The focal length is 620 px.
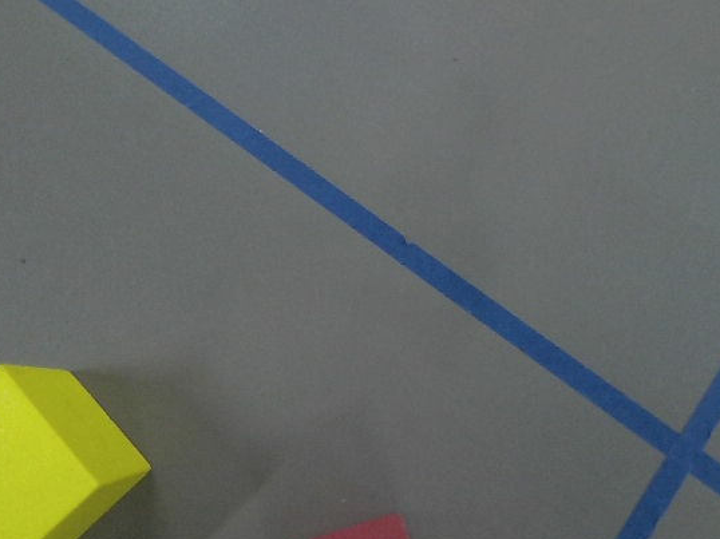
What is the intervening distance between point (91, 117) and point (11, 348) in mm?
101

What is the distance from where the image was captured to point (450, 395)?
240mm

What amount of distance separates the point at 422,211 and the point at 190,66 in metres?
0.120

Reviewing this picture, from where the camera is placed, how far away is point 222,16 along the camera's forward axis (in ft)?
0.900

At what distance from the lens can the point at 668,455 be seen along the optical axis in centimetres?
23.4

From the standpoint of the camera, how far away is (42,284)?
252 mm

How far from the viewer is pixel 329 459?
0.237 m

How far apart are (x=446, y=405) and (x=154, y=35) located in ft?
0.662

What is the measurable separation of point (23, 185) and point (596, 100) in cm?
24.4

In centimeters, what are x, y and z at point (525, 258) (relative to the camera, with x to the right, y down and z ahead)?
(6.7, -0.4, 25.0)

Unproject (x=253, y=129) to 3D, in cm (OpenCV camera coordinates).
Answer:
(-4.5, -6.0, 26.4)

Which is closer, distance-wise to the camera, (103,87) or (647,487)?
(647,487)

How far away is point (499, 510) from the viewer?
9.14 inches

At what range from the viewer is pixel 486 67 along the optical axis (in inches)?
10.51

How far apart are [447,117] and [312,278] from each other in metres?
0.090

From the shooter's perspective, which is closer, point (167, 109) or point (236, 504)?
point (236, 504)

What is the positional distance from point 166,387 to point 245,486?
0.160ft

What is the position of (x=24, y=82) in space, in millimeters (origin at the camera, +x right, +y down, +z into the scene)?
(-146, -81, 270)

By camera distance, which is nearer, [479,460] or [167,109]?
[479,460]

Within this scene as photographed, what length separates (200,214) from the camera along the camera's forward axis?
0.842 feet

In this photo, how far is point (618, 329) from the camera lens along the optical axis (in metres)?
0.244
